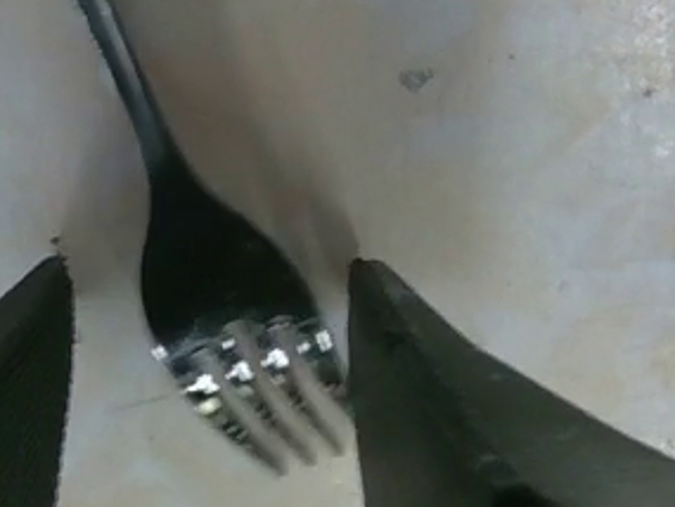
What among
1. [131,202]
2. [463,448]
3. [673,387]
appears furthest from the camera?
[673,387]

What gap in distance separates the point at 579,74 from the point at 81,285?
77 mm

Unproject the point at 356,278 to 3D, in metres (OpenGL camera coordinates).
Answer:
(0.002, -0.003, -0.144)

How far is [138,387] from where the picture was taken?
0.162 m

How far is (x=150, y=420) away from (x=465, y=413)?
0.084m

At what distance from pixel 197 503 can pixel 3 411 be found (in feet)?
0.271

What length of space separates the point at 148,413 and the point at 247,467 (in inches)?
0.78

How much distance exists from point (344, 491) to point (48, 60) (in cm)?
8.9

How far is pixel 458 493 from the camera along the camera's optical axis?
8.6cm

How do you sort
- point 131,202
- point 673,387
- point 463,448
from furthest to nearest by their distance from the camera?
1. point 673,387
2. point 131,202
3. point 463,448

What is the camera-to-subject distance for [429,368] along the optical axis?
104 mm

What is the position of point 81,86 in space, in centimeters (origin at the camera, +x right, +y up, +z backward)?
(-3.5, 2.3, -13.4)

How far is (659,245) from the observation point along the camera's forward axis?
0.523ft

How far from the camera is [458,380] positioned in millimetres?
102

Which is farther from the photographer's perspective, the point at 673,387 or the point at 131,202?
the point at 673,387

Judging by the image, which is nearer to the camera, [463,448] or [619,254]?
[463,448]

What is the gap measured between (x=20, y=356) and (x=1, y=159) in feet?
0.138

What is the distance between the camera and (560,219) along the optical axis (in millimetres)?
155

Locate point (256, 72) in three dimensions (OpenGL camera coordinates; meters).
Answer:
(-0.011, 0.024, -0.137)

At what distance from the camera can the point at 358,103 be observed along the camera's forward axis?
141 mm

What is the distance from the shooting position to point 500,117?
145 mm

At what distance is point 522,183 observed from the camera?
0.151 metres
